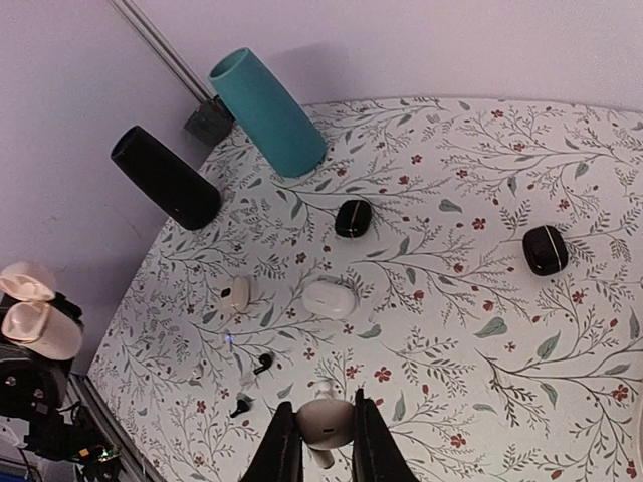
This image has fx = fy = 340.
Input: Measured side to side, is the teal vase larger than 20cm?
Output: No
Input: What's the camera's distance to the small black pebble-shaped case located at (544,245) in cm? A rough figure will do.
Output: 30cm
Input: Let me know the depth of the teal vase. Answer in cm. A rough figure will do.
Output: 45cm
